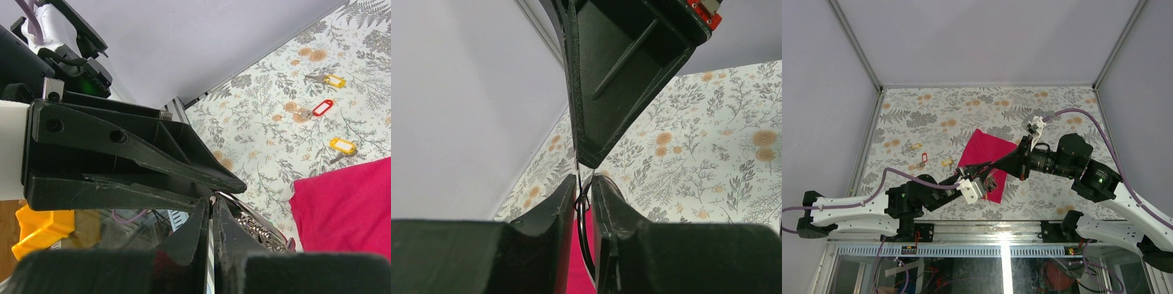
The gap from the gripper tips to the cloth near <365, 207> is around 37 centimetres.
